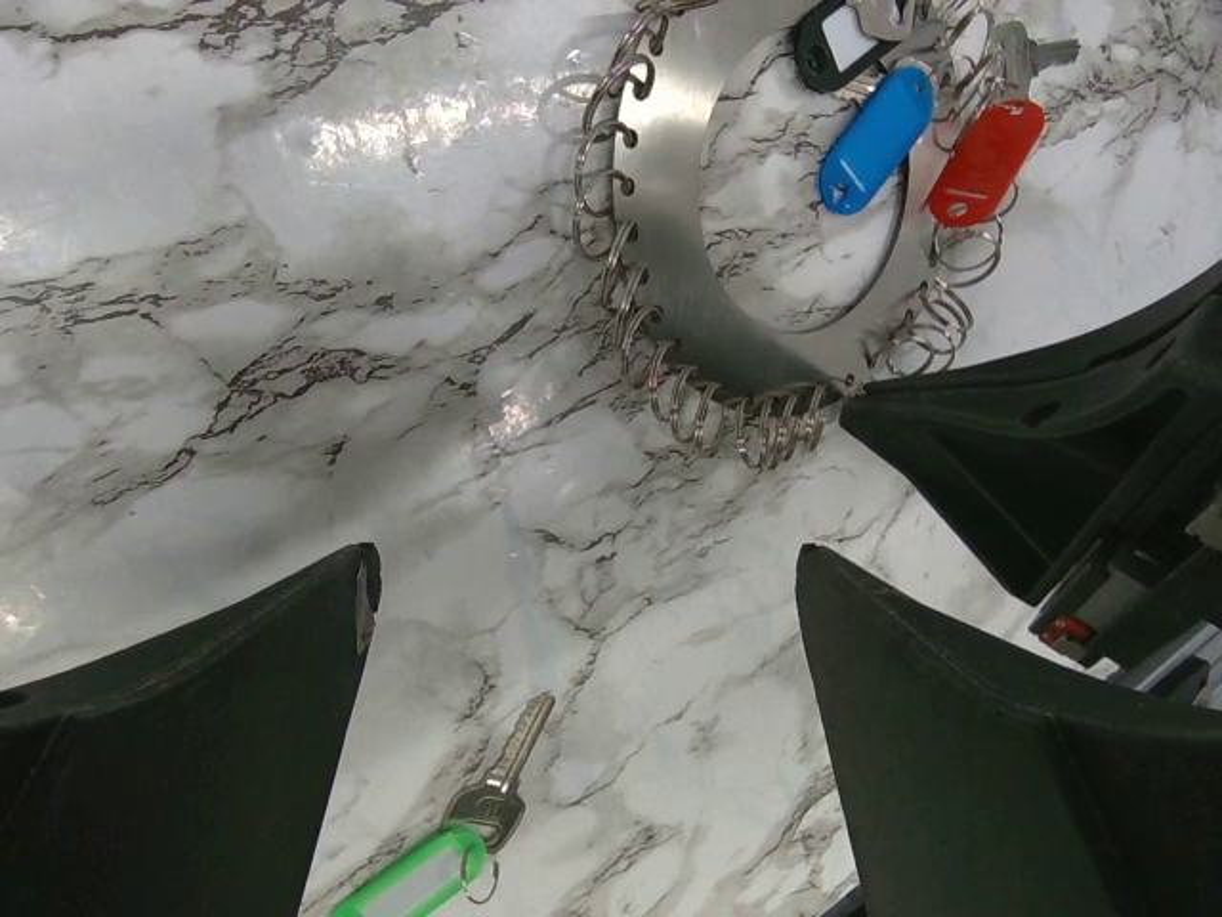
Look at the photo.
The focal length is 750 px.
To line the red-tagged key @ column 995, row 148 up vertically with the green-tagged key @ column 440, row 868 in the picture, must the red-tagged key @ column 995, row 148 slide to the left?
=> Yes
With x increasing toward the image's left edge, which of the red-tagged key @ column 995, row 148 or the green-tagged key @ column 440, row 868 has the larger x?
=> The green-tagged key
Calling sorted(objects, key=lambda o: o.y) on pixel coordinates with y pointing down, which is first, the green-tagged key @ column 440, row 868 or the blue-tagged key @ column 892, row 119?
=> The blue-tagged key
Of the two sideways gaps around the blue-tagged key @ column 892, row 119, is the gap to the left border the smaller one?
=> No
